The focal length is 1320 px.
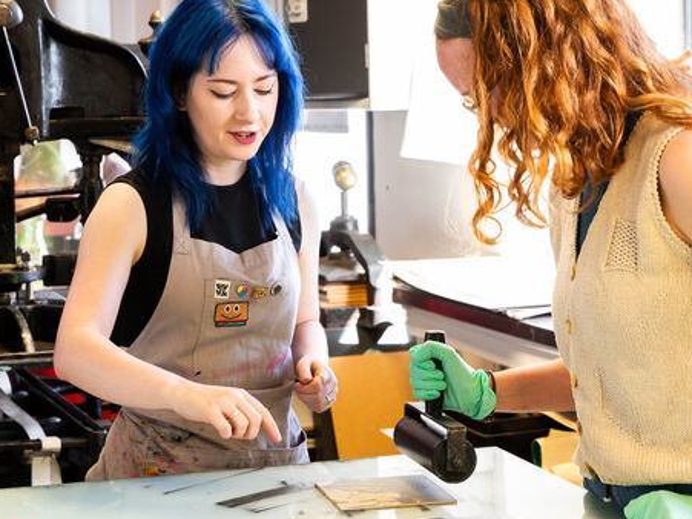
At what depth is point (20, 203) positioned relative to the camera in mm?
4204

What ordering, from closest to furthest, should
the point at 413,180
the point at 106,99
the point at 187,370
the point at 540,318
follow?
the point at 187,370 → the point at 106,99 → the point at 540,318 → the point at 413,180

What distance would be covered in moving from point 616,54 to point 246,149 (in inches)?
21.9

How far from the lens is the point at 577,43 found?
1.49 meters

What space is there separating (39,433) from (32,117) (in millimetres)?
529

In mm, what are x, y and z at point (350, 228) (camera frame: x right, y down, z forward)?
(13, -93, 3891)

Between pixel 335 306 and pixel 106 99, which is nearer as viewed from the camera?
pixel 106 99

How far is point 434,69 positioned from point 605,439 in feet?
7.64

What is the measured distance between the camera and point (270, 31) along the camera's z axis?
1.85 meters

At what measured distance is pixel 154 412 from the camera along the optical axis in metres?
1.87

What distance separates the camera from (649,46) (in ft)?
5.14

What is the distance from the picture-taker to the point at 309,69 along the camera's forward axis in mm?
4208

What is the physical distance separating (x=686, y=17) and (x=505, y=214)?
747 millimetres

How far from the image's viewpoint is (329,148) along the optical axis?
4.73 metres

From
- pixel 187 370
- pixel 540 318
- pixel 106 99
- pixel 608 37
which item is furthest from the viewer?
pixel 540 318

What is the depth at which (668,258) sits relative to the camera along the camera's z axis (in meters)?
1.48

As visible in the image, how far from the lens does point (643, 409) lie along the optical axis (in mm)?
1537

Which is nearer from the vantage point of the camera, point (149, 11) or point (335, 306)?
point (335, 306)

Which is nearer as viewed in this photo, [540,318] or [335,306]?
[540,318]

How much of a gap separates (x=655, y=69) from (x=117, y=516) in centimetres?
83

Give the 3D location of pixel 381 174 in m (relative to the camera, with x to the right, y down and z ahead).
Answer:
(0.12, -0.30, 4.64)

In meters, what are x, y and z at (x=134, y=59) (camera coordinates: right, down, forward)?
(-0.38, -0.36, 2.33)

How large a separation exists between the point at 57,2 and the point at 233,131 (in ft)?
9.13
